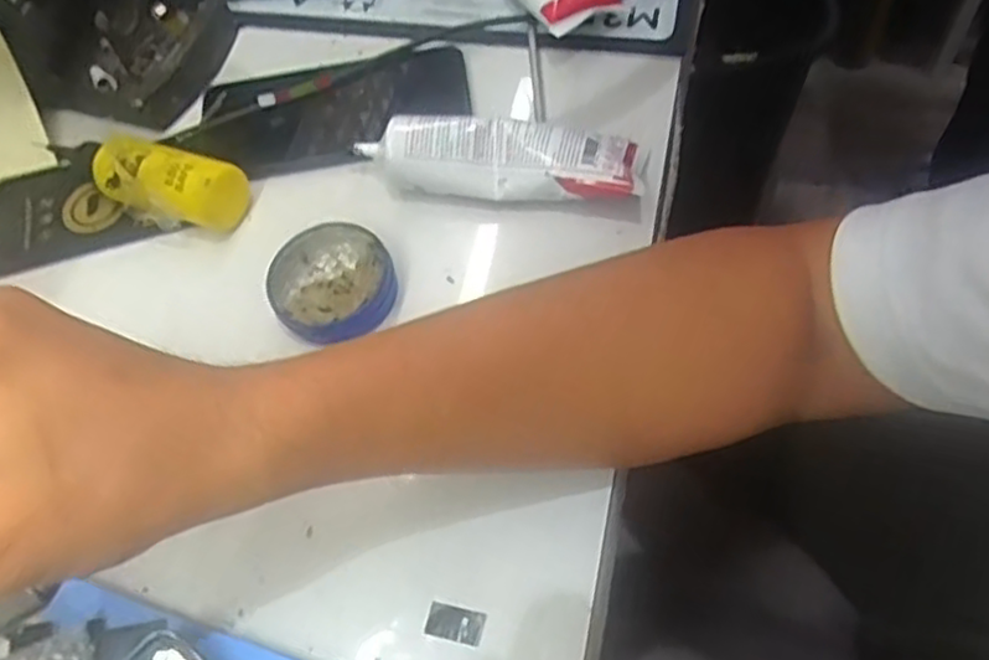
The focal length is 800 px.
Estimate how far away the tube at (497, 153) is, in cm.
43.5
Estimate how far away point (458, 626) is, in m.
0.336
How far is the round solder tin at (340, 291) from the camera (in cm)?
41.5
